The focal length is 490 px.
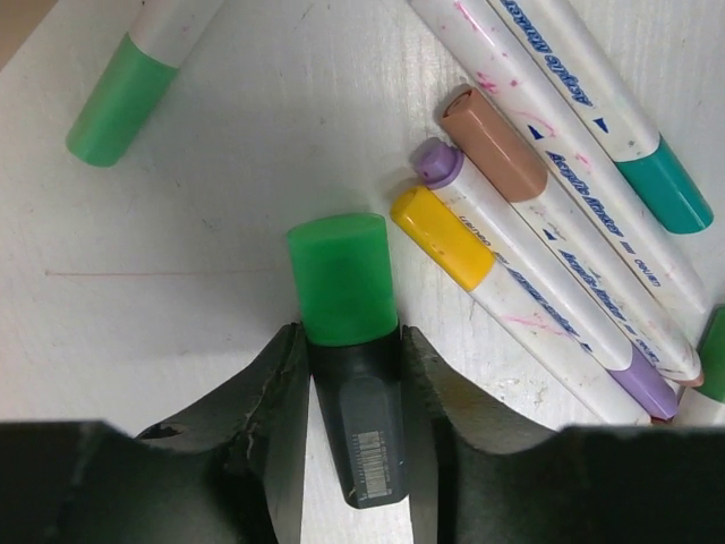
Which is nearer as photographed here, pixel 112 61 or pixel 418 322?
pixel 112 61

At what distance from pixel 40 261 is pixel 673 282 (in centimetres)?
18.2

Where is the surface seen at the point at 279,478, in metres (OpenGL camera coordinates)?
(-0.013, -0.032, -0.074)

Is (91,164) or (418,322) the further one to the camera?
(418,322)

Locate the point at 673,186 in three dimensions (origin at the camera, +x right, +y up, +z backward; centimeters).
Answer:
(8.0, 2.2, -12.5)

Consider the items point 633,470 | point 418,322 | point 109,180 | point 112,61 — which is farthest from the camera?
point 418,322

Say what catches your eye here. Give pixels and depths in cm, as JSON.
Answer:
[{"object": "desk", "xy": [160, 228], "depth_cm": 13.8}]

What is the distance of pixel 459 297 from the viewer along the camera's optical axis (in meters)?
0.151

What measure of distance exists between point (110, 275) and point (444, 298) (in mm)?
100

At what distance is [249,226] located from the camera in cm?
13.9

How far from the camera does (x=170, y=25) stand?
0.348 feet

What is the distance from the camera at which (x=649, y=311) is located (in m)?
0.144

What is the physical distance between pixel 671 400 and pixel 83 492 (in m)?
0.182

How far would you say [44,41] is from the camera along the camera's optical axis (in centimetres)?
11.5

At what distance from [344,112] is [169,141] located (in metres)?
0.046

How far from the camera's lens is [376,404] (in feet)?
0.458

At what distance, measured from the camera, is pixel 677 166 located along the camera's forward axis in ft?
0.405

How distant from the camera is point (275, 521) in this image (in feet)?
0.240
